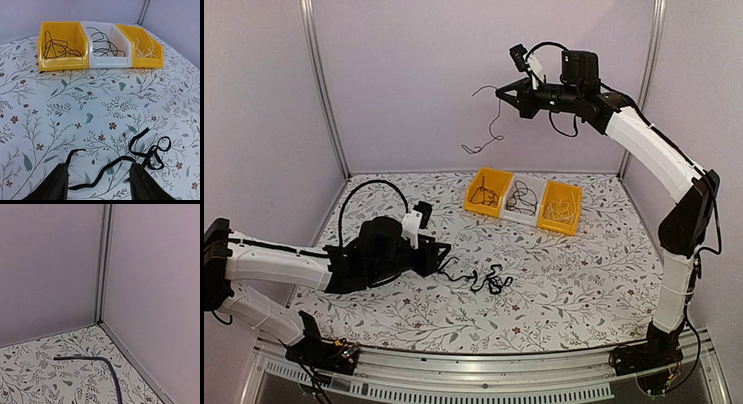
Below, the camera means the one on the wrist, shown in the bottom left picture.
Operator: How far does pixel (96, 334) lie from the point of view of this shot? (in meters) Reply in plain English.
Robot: The estimated depth of pixel (96, 334) from the camera is 0.822m.
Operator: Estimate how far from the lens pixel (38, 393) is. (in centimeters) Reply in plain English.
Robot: Relative to the camera, pixel (38, 393) sits at a depth of 58.1cm.
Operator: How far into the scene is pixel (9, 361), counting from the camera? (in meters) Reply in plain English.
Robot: The z-distance from the camera to pixel (9, 361) is 0.673m.
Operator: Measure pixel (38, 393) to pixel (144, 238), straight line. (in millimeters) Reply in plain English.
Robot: A straight line from pixel (38, 393) to pixel (144, 238) would be 515mm long.
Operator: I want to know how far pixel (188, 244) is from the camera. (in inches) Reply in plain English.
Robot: Pixel (188, 244) has a depth from the camera of 18.1in.
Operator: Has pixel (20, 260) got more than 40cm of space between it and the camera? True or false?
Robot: True
